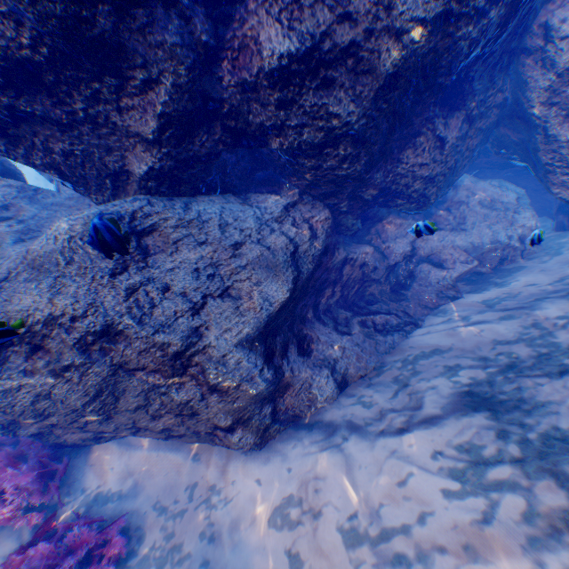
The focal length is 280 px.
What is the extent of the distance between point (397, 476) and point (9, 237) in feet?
19.4

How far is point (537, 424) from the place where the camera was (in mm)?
2691

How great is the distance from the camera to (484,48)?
12.7 feet

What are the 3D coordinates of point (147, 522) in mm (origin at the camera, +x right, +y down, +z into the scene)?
(-1910, 3306, 3955)

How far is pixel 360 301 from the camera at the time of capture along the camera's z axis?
638cm

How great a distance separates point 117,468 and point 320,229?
16.9ft

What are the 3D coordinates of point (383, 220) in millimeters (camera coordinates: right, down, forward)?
(2327, -1513, 6680)

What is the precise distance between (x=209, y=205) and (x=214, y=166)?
55cm

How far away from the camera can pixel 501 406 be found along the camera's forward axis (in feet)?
9.87

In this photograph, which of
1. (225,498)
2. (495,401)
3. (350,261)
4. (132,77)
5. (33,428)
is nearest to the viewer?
(132,77)

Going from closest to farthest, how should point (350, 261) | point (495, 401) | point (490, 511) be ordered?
point (490, 511), point (495, 401), point (350, 261)

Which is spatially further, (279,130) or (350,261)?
(350,261)

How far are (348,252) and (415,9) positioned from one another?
3.76m

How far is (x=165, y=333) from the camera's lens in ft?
11.6

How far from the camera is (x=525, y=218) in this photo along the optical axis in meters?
6.64

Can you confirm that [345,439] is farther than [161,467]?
No

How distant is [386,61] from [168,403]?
503 cm

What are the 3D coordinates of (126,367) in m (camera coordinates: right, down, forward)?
(-1.98, 1.04, 3.57)

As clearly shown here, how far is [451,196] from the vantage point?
299 inches

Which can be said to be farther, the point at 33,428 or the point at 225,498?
the point at 33,428

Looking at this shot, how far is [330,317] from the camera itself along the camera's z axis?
18.3 ft

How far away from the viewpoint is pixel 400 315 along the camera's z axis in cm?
586

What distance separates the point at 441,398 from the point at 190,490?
3.69 metres
